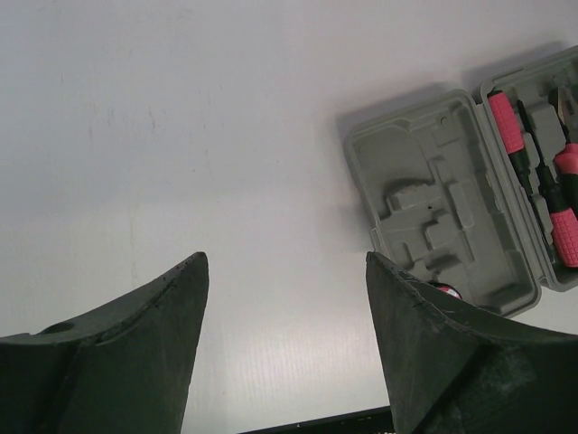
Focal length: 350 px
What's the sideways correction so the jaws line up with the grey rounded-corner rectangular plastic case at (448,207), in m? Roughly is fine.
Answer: 0.14 right
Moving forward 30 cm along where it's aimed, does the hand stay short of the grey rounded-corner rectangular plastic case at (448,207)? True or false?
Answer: False
